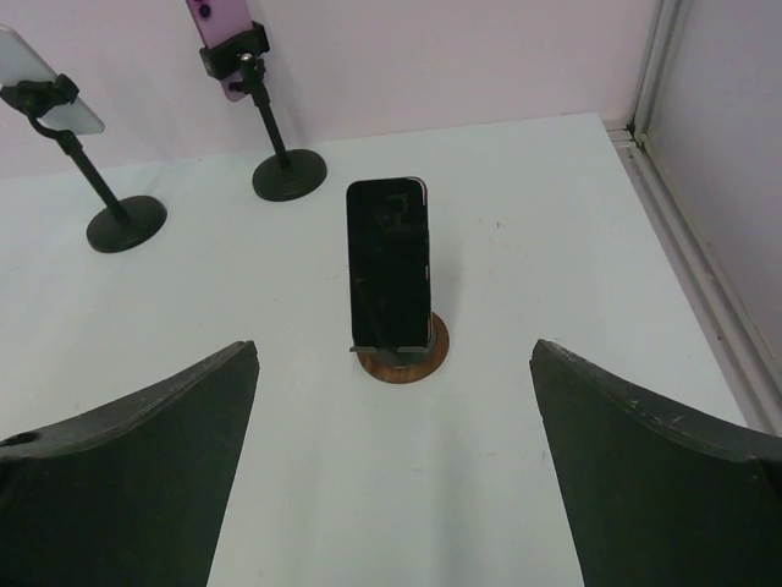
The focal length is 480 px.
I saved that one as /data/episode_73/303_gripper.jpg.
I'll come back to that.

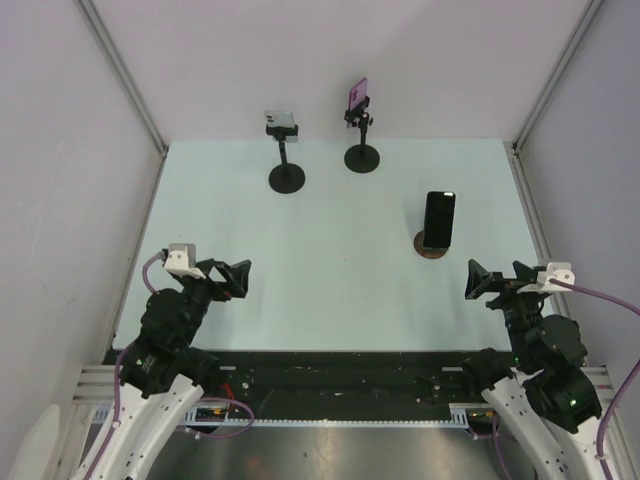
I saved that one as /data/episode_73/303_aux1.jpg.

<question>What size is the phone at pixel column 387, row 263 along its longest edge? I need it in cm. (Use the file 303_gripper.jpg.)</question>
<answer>~16.9 centimeters</answer>
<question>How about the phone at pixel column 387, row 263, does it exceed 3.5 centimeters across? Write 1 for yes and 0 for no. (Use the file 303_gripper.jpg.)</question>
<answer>1</answer>
